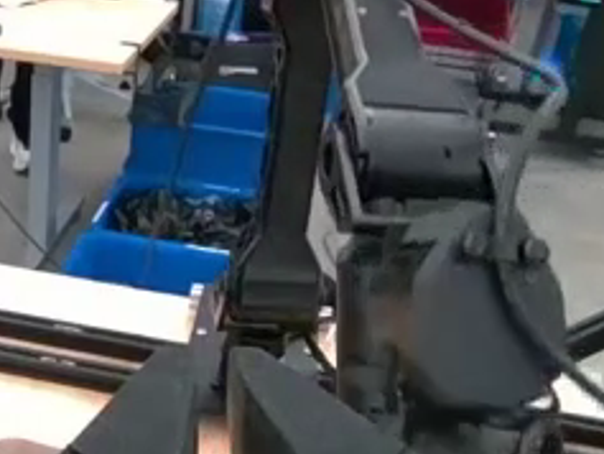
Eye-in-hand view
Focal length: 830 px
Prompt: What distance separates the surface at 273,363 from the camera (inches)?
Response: Around 3.9in

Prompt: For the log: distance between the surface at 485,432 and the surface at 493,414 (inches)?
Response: Around 0.4in

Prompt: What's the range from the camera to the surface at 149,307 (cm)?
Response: Around 85.8cm

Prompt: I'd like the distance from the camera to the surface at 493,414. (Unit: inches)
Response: Around 14.0in

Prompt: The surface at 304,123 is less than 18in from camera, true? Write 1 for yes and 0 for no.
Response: 0

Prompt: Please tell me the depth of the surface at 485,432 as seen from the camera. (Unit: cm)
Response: Around 36.2cm

